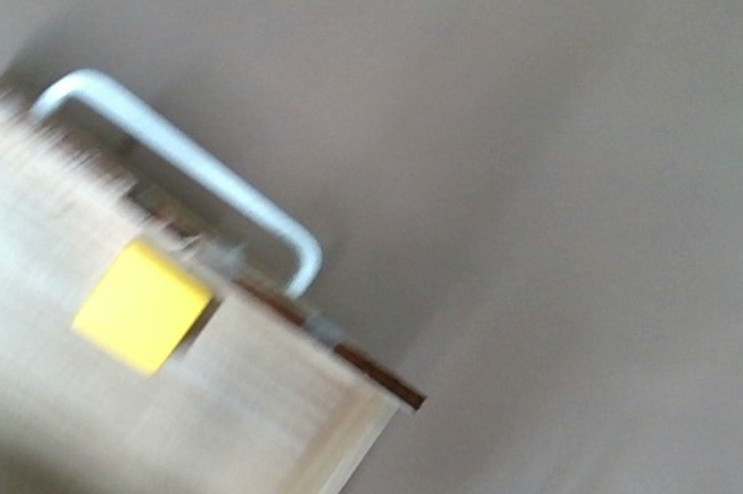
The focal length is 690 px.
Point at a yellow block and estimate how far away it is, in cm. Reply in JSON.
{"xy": [142, 307], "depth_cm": 35.1}
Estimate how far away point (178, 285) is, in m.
0.350
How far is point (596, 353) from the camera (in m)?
0.569
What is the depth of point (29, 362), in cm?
38.7
